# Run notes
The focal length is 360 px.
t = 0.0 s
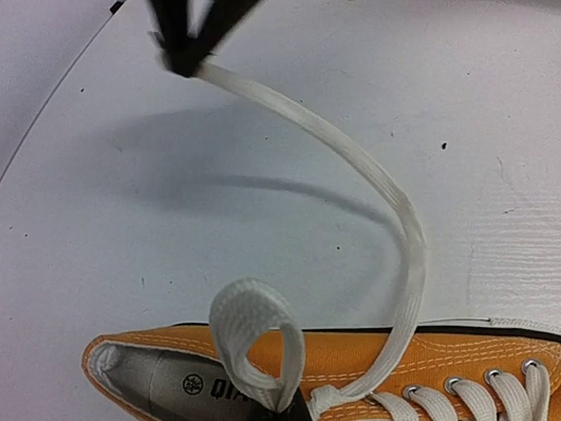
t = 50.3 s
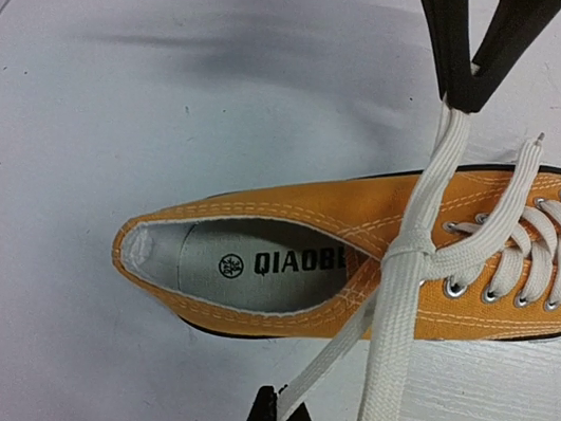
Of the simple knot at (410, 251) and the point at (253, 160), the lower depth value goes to the simple knot at (410, 251).
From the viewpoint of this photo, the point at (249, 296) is 13.7 cm away.
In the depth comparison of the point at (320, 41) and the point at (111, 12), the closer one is the point at (320, 41).
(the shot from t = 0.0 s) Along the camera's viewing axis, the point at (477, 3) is 27.3 cm out.
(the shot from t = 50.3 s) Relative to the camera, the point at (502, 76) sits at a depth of 11.3 cm.
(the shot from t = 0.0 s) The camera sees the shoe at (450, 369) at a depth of 12.0 cm.
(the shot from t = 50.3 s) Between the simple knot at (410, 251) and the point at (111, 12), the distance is 30.0 cm.
